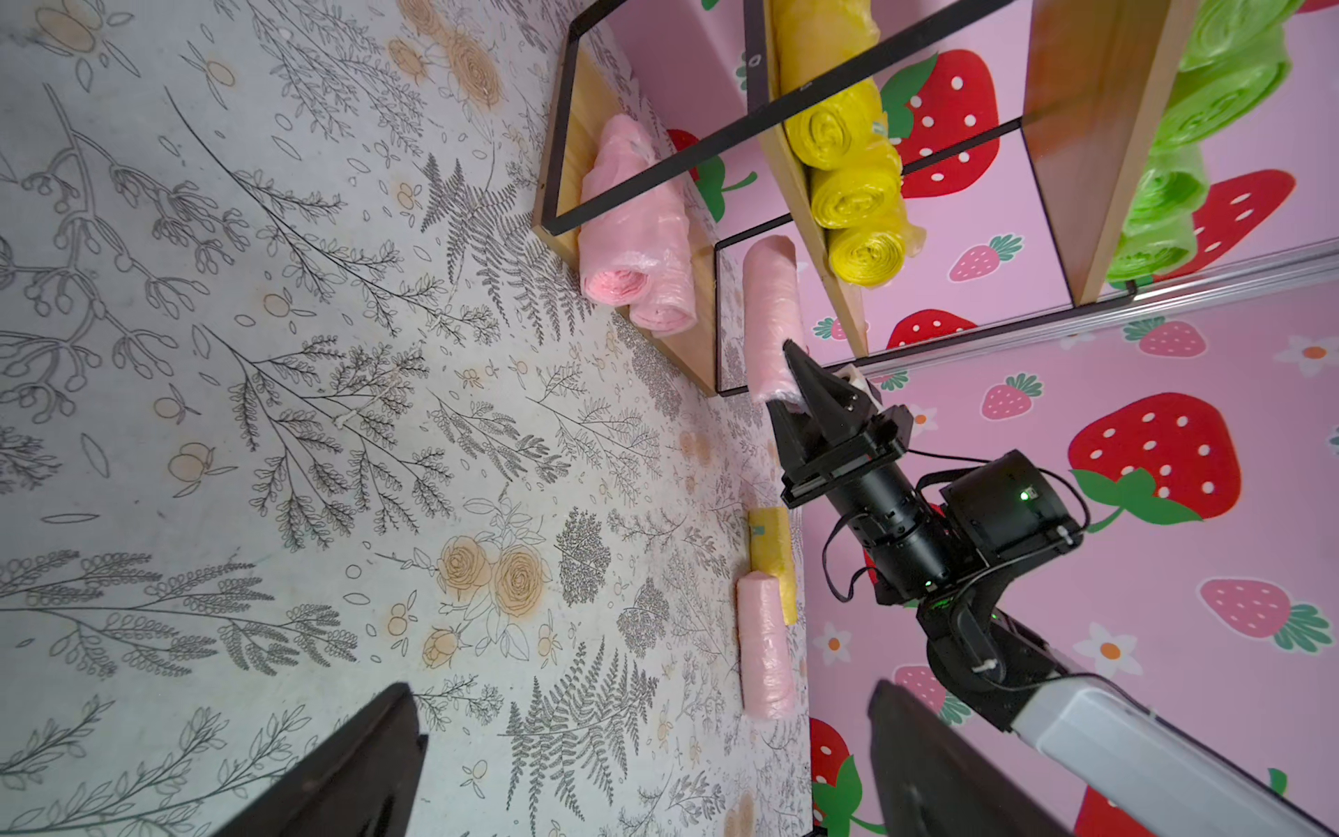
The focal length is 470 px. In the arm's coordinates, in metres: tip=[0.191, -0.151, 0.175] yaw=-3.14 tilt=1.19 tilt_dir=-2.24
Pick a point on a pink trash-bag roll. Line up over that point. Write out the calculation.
Pink trash-bag roll: pixel (630, 242)
Spot straight below the gripper: (291, 658)
Error right in the image ≈ 0.131 m
Error up in the image ≈ 0.250 m
Image right, in the arm's axes = (cos(yaw), sin(yaw)) = (cos(-3.14), sin(-3.14)) = (-1.000, -0.002)
Image up, in the arm's axes = (-sin(yaw), cos(yaw)) = (0.002, -1.000)
Move = error right × image right + error up × image up = 0.131 × (-1.000, -0.002) + 0.250 × (0.002, -1.000) = (-0.131, -0.250) m
New position = tip + move = (0.191, -0.151) + (-0.131, -0.250) = (0.060, -0.401) m
Distance to move = √((-0.131)² + (-0.250)²) = 0.282 m
Lined up to begin with (within 0.02 m)? 0.282 ≥ 0.02, so no
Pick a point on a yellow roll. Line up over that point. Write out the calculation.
Yellow roll: pixel (853, 193)
Spot straight below the gripper: (291, 658)
Error right in the image ≈ 0.175 m
Error up in the image ≈ 0.250 m
Image right, in the arm's axes = (cos(yaw), sin(yaw)) = (cos(-3.14), sin(-3.14)) = (-1.000, -0.002)
Image up, in the arm's axes = (-sin(yaw), cos(yaw)) = (0.002, -1.000)
Move = error right × image right + error up × image up = 0.175 × (-1.000, -0.002) + 0.250 × (0.002, -1.000) = (-0.174, -0.250) m
New position = tip + move = (0.191, -0.151) + (-0.174, -0.250) = (0.017, -0.401) m
Distance to move = √((-0.174)² + (-0.250)²) = 0.305 m
Lined up to begin with (within 0.02 m)? 0.305 ≥ 0.02, so no
